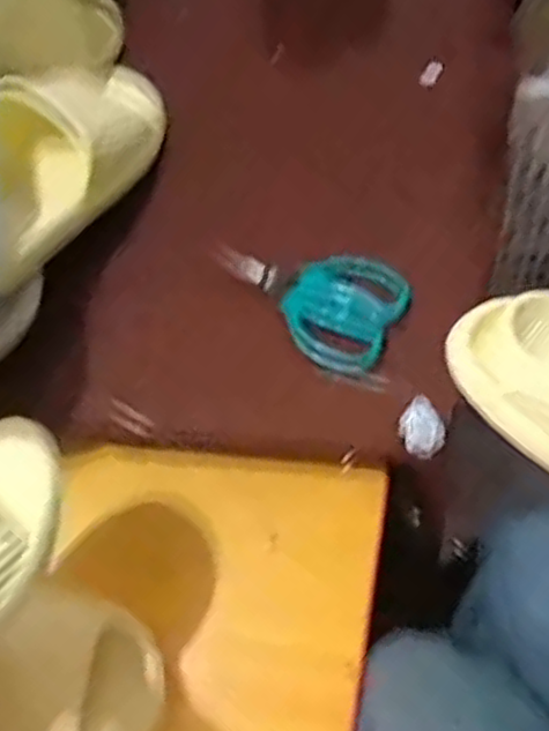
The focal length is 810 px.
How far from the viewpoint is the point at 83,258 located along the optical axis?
26.48 inches

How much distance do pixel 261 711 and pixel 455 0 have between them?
867 mm

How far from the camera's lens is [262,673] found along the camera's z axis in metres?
0.55

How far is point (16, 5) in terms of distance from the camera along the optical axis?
67.1 cm

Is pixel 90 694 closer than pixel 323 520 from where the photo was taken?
Yes

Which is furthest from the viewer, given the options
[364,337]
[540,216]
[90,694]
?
[540,216]

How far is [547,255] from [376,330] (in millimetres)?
650

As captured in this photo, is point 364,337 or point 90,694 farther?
point 364,337

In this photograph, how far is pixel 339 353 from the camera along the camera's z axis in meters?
0.59

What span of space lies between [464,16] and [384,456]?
0.68m

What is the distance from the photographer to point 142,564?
59.0cm

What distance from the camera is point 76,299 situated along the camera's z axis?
0.66 m

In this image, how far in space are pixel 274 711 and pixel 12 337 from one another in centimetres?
32.1

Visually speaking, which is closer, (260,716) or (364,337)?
(260,716)

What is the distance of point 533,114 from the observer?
2.989 ft

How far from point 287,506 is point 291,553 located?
3.6 cm

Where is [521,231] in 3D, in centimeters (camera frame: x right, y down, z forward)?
(32.5, -17.3, 106.1)

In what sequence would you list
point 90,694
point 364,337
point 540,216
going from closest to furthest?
point 90,694
point 364,337
point 540,216

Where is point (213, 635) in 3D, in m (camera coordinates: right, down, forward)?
(-0.043, 0.193, 0.563)

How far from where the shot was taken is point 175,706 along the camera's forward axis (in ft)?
1.77

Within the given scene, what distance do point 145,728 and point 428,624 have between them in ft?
0.72

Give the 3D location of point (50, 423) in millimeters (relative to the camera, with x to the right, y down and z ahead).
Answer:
(-166, 45, 615)

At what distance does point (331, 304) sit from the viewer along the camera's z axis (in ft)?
2.02
